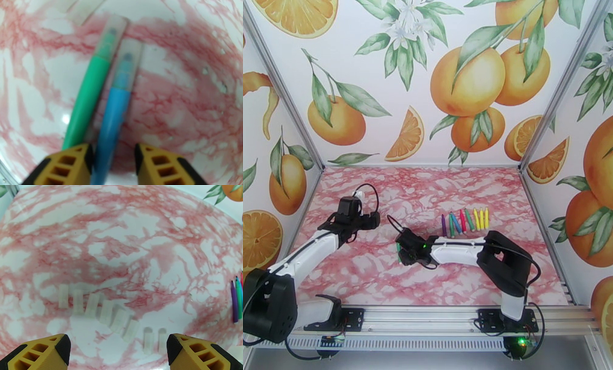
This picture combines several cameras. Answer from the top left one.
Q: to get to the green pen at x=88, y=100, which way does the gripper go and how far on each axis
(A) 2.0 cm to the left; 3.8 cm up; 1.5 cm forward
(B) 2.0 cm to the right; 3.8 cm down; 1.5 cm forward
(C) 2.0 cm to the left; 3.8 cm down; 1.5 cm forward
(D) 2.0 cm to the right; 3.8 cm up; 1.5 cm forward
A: A
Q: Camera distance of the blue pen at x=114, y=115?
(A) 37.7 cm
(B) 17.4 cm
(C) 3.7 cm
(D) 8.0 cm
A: D
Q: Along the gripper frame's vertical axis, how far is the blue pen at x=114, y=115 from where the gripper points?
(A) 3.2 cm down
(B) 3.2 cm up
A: B
